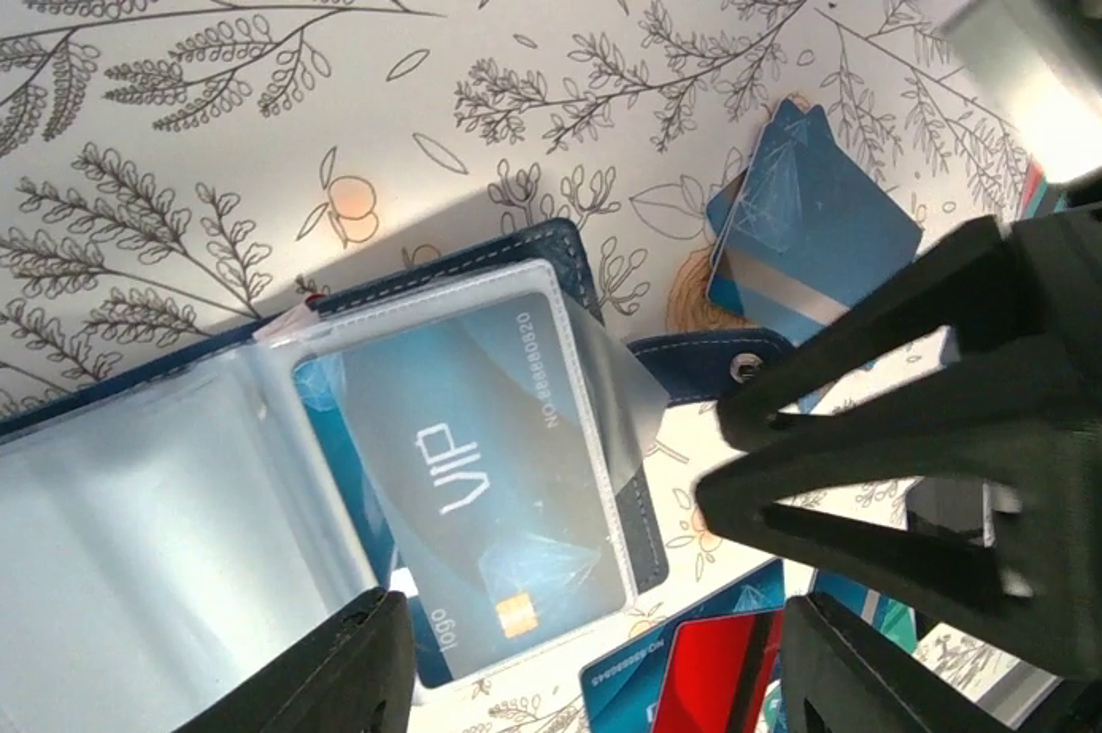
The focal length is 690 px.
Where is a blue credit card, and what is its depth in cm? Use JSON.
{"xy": [442, 408], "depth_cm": 14.7}
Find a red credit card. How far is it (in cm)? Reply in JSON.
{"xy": [726, 646], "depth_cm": 23.8}
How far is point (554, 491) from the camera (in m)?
0.161
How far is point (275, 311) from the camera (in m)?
0.139
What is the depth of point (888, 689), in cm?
6.5
